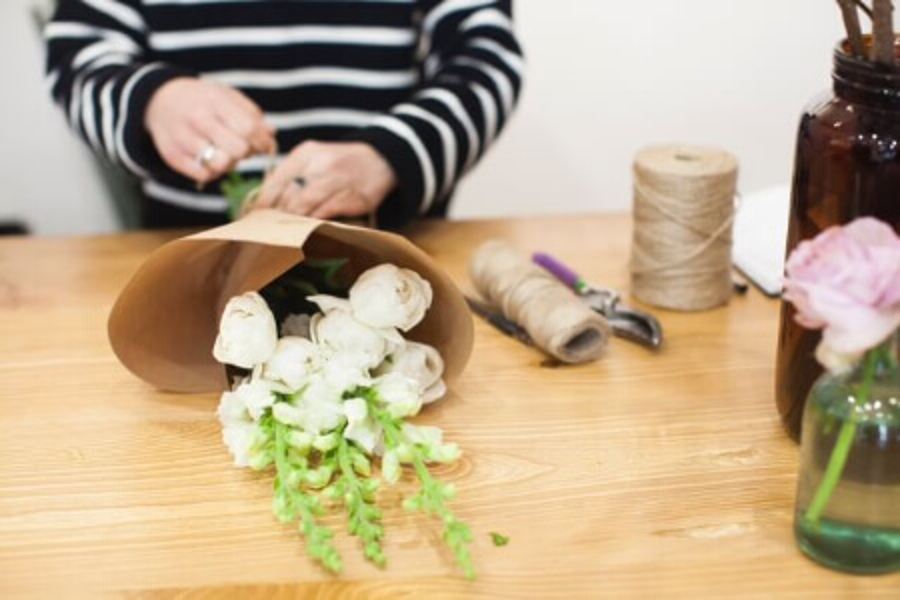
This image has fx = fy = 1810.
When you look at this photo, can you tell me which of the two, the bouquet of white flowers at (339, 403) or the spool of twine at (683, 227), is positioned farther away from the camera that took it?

spool of twine

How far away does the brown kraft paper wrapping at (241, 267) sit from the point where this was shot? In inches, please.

57.1

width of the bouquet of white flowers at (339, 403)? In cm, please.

17.3

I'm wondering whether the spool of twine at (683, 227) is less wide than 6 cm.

No

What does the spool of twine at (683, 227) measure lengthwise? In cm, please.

14.2

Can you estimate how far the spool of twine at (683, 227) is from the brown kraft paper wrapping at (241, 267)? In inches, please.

15.4

